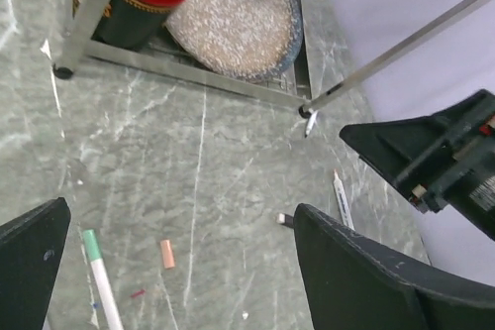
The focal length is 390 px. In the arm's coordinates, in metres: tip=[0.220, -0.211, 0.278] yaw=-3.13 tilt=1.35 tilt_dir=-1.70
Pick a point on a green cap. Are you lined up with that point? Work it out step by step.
Green cap: at (91, 244)
Where the gripper would land if lowered straight down: (36, 285)
Gap right in the picture: about 0.043 m
Gap up in the picture: about 0.042 m
Picture right, in the arm's axes = (cos(yaw), sin(yaw)) = (cos(-3.13), sin(-3.13)) = (-1.000, -0.012)
Picture up, in the arm's axes = (-sin(yaw), cos(yaw)) = (0.012, -1.000)
Move = gap right * picture right + gap up * picture up = 0.043 * (-1.000, -0.012) + 0.042 * (0.012, -1.000) = (-0.042, -0.043) m
Target = tip + move = (0.220, -0.211) + (-0.042, -0.043) = (0.178, -0.254) m
Distance to move = sqrt((-0.042)^2 + (-0.043)^2) = 0.060 m
Lined up (within 0.02 m)? 0.060 >= 0.02, so no
